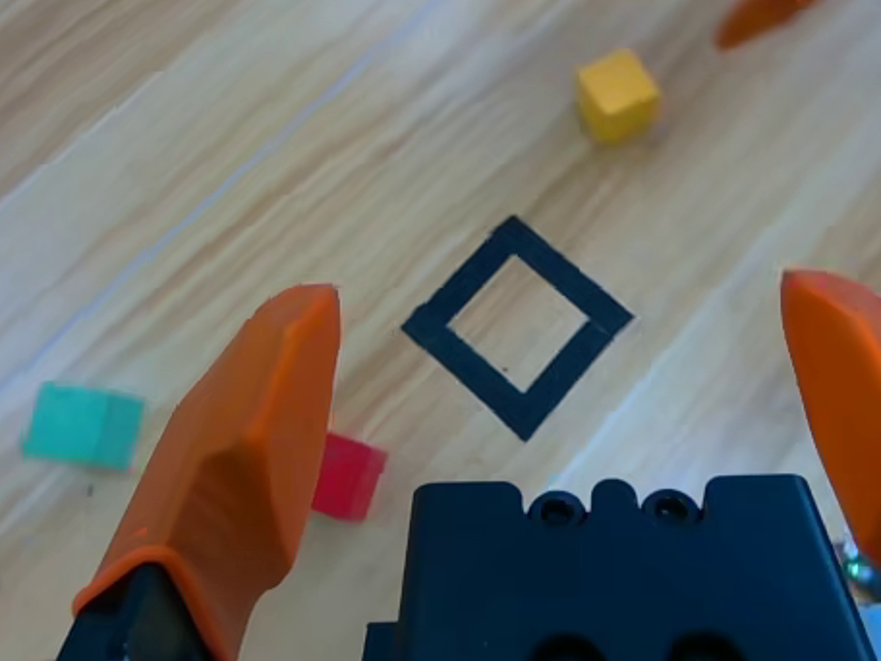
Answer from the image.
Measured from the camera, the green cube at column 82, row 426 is 41 cm away.
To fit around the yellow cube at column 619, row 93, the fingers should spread 5 cm.
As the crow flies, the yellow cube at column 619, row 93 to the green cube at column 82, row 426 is 36 cm.
